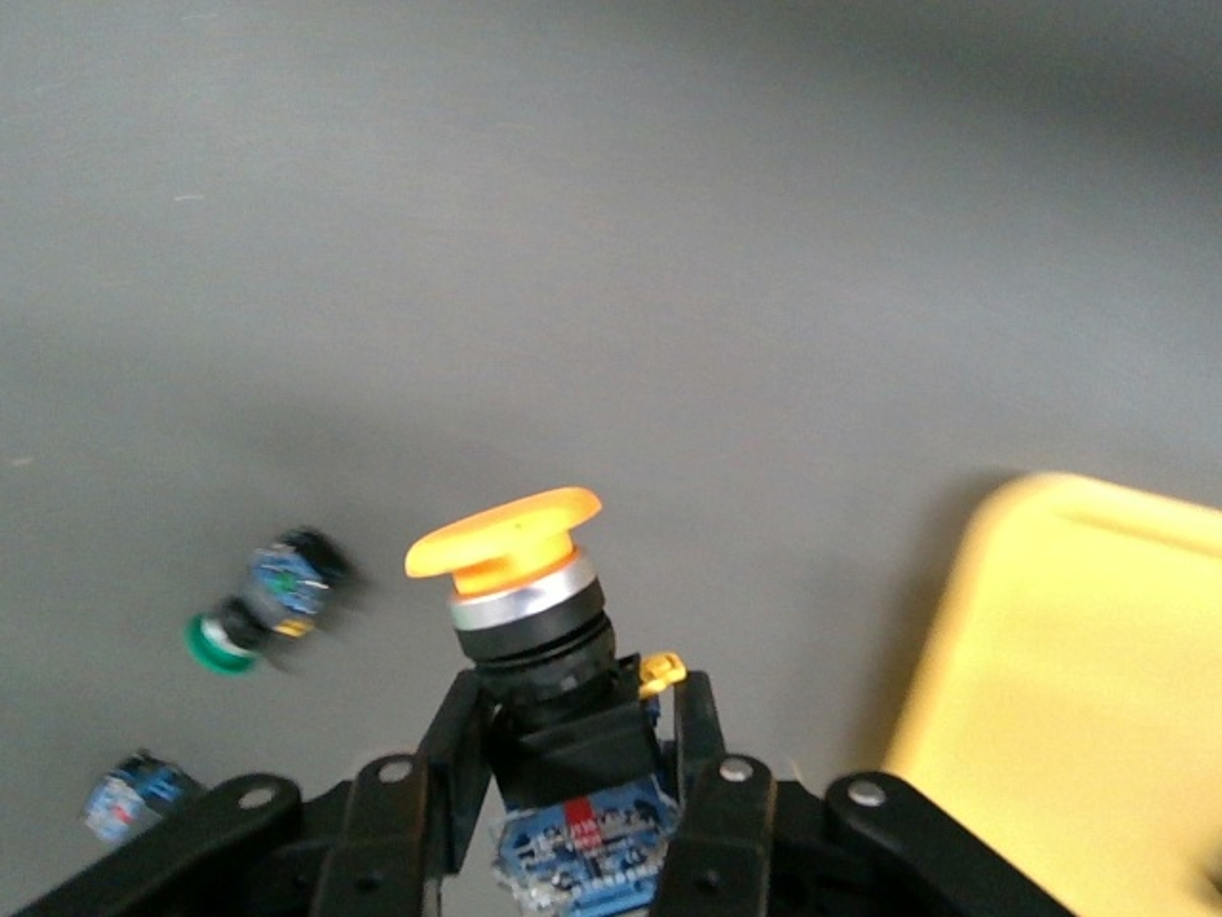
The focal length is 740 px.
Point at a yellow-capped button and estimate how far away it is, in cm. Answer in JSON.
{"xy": [499, 549], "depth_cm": 13.3}
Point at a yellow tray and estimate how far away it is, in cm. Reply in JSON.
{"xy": [1062, 725], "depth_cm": 36.6}
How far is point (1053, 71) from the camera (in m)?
0.317
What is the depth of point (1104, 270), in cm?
32.9
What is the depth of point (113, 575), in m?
0.405
